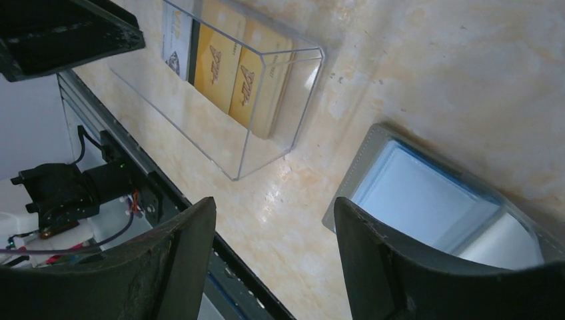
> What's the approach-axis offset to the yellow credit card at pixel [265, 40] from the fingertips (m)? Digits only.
0.132
